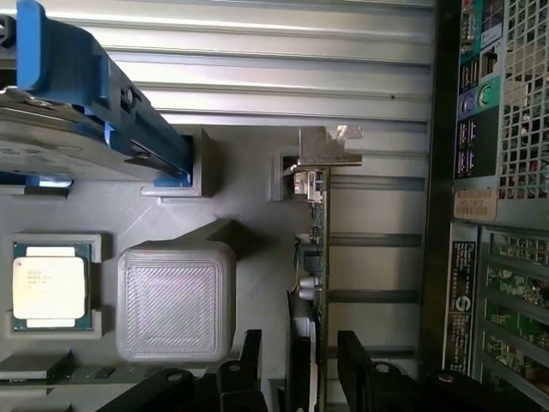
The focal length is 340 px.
The square processor chip at (49, 287) lies at a distance from the spot at (87, 97) of about 6.8 inches.
Of the blue-railed hard drive at (76, 129) and the spot at (342, 42), the one with the larger depth is the spot at (342, 42).
The distance from the camera to the spot at (479, 194) comes out to 7.5 inches.
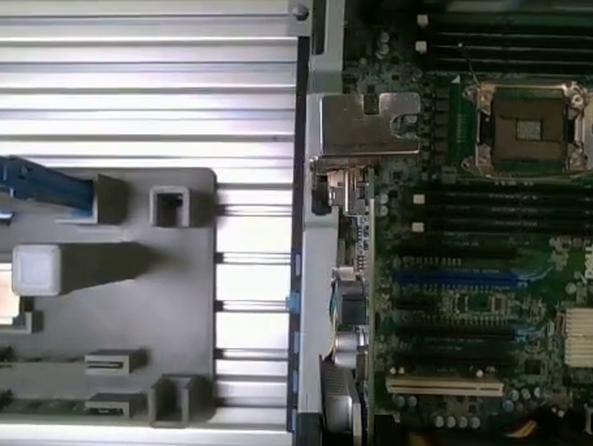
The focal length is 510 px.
The spot at (69, 187) lies at a distance from the motherboard at (541, 214) of about 13.6 inches.
Of the spot at (69, 187) and the spot at (29, 76), the one with the larger depth is the spot at (29, 76).
The distance from the camera to the motherboard at (541, 214) comes out to 15.3 inches.
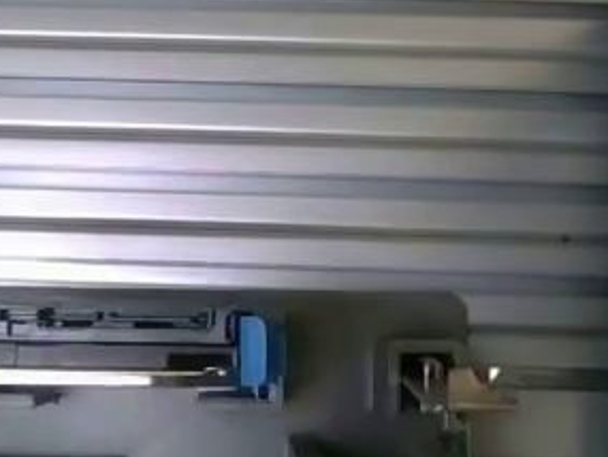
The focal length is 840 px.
The spot at (199, 423) lies at a distance from the spot at (82, 408) of about 1.9 inches.
Of the spot at (199, 423) and the spot at (250, 351), the one with the larger depth is the spot at (199, 423).
The distance from the camera to the spot at (304, 97) comes out to 14.6 inches.
